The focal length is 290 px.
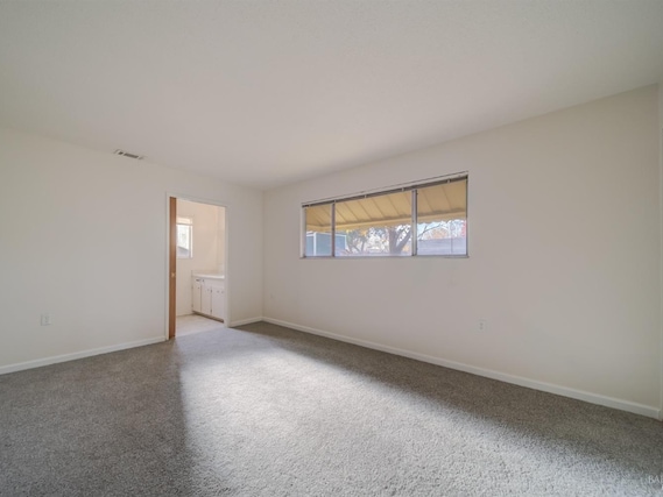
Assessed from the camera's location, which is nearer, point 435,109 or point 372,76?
point 372,76

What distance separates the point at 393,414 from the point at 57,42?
335 cm

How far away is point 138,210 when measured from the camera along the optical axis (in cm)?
371

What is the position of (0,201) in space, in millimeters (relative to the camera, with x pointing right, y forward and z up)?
(-3353, 2719, 472)

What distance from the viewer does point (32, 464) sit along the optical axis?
5.02ft

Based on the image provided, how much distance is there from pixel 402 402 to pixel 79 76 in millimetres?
3501

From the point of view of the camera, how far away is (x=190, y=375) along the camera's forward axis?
111 inches

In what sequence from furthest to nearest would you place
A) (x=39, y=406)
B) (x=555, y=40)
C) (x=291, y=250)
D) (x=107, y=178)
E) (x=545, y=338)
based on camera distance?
(x=291, y=250) > (x=107, y=178) > (x=545, y=338) > (x=39, y=406) > (x=555, y=40)

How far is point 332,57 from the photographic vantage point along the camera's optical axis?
1.88 metres

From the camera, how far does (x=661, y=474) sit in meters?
1.70

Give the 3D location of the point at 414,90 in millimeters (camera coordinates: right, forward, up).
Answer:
(631, 2269, 1228)

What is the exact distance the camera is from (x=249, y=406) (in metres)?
2.25

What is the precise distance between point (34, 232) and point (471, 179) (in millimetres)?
4683

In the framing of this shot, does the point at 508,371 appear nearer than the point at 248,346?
Yes

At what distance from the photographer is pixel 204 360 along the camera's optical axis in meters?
3.26

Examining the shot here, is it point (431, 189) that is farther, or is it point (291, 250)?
point (291, 250)

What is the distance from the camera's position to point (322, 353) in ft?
11.8

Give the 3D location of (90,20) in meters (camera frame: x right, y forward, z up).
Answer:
(-1.35, 1.52, 1.27)

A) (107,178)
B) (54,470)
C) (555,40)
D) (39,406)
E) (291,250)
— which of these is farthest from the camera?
(291,250)

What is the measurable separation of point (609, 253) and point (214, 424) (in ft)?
10.8

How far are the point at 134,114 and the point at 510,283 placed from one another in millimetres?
3849

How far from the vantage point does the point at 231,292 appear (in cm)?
487

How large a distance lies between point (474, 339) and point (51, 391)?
3.98 meters
